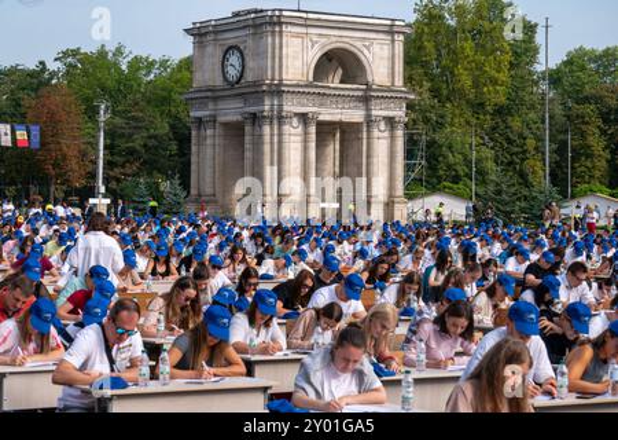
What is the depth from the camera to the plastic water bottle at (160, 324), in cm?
1668.8
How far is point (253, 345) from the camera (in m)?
15.406
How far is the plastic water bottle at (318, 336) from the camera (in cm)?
1560.2
